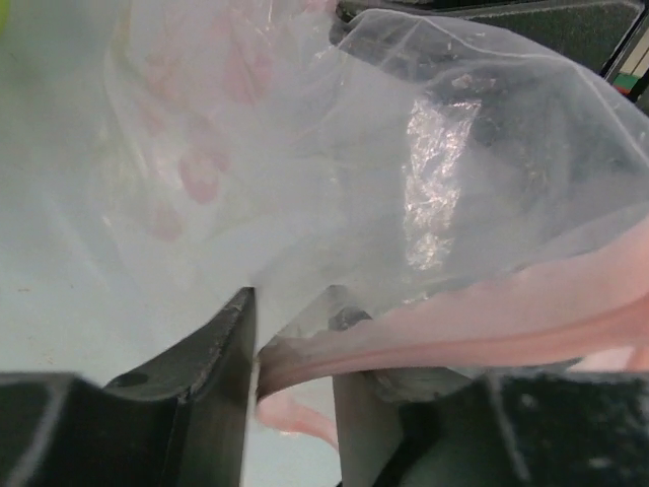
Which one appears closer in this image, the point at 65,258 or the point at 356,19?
the point at 356,19

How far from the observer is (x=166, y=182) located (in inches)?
15.02

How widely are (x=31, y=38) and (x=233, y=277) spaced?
307 millimetres

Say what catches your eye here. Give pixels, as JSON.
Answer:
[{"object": "pink zipper", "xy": [522, 315]}]

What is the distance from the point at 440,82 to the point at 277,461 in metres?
0.288

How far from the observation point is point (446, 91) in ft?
0.434

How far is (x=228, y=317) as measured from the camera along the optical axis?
11.5 centimetres

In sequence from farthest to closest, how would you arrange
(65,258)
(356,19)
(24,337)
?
(65,258), (24,337), (356,19)

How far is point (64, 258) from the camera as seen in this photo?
31.6 cm

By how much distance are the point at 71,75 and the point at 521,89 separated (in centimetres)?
41.4

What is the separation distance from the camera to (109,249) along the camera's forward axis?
0.335 metres

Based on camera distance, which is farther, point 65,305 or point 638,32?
point 65,305

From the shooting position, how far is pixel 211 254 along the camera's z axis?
0.366m

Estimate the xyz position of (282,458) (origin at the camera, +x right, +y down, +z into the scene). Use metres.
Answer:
(-0.032, 0.159, 0.320)

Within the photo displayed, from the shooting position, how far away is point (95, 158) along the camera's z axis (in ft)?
1.203

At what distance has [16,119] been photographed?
0.351m

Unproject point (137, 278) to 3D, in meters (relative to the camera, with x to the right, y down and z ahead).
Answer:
(-0.148, 0.028, 0.334)
